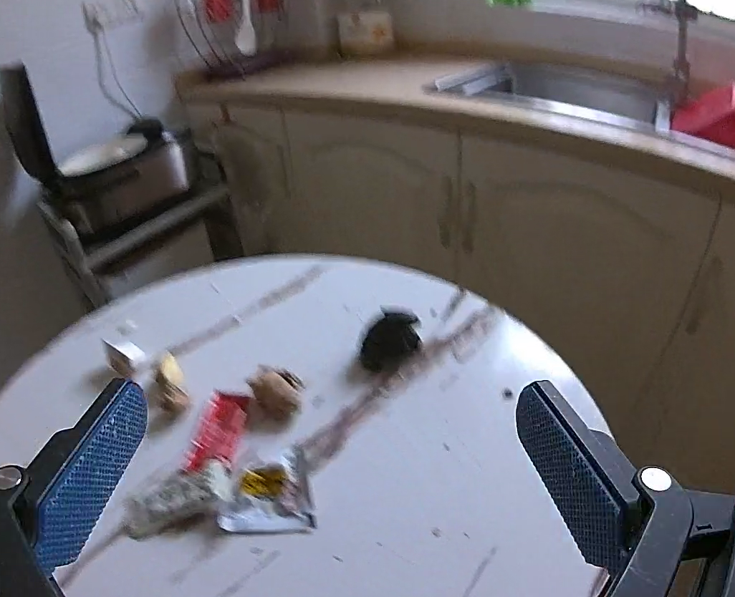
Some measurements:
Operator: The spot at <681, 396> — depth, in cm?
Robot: 65.2
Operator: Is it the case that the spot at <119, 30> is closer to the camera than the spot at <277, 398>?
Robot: no
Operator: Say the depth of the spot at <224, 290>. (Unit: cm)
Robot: 47.1
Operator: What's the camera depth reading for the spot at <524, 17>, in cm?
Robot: 95.7
